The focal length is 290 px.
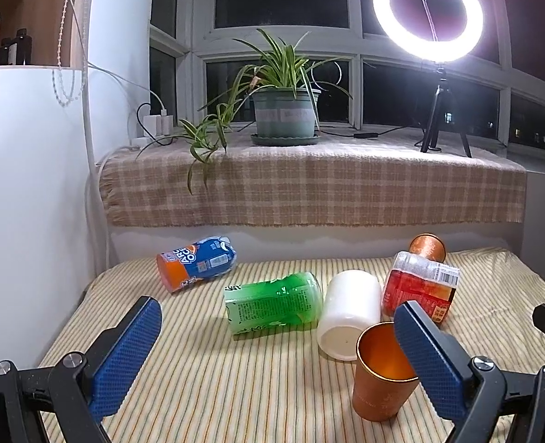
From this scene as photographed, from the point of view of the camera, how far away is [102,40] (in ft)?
1.411

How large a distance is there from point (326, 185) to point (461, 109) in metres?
1.171

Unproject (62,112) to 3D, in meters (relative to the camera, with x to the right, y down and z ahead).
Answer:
(-0.369, -0.190, 0.374)

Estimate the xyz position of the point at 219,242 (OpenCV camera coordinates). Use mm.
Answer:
(-86, 33, 456)

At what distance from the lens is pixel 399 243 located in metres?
0.523

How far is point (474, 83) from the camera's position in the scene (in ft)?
3.459

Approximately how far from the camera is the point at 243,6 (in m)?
0.966

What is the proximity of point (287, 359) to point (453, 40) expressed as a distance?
681 millimetres

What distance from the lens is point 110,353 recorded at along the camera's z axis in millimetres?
70

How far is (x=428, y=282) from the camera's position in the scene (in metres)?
0.317

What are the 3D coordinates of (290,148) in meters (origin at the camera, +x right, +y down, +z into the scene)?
(0.032, -0.128, 0.494)

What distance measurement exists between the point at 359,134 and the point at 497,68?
3.527 ft

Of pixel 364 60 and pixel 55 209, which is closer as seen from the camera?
pixel 55 209

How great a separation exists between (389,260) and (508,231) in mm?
347

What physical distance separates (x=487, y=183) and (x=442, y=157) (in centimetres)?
12.3

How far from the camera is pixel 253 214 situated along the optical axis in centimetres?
50.7

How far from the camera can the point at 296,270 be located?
487 millimetres

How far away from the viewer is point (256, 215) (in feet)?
1.662

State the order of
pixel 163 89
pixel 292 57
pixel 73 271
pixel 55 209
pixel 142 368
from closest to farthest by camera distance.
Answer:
pixel 142 368, pixel 55 209, pixel 73 271, pixel 292 57, pixel 163 89

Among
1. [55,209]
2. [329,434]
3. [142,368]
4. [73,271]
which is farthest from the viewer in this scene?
[73,271]

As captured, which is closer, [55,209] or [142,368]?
[142,368]

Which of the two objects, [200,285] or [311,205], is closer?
[200,285]

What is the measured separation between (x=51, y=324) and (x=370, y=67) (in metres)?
1.360
